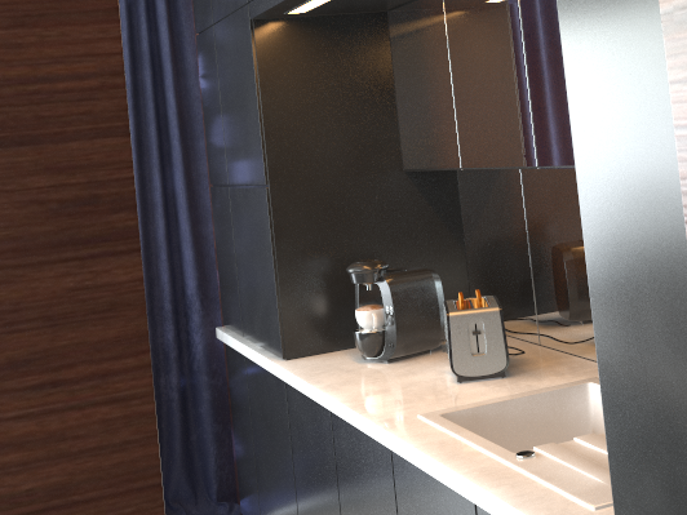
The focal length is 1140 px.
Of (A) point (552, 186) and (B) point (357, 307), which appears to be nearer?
(A) point (552, 186)

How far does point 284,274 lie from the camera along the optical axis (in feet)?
12.4

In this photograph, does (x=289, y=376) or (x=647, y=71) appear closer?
(x=647, y=71)

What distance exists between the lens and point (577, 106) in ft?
5.73

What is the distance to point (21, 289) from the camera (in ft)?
2.18

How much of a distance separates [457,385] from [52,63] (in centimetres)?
257

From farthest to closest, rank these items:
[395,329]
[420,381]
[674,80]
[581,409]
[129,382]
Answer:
[395,329] → [420,381] → [581,409] → [674,80] → [129,382]

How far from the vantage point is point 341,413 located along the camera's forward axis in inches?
123

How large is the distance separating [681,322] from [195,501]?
3.51 m

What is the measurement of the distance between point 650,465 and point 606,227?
35cm

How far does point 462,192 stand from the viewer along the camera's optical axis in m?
3.92

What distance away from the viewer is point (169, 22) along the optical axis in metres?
4.58

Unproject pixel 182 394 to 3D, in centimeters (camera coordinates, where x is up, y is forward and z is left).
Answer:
(-53, 475, 63)

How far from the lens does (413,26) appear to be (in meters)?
3.61

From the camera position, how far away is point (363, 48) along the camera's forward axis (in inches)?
150

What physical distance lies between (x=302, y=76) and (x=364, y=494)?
1.37 m

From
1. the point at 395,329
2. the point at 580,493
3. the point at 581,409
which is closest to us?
the point at 580,493

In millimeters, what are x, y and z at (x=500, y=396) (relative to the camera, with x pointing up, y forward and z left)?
(-349, 2961, -399)

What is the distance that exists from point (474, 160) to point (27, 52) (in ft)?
8.92

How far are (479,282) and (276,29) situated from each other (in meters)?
1.09

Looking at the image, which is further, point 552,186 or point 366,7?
point 366,7

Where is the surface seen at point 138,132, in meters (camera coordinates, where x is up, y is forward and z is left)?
(0.50, 4.57, 0.81)

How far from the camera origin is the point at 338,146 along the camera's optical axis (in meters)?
3.81
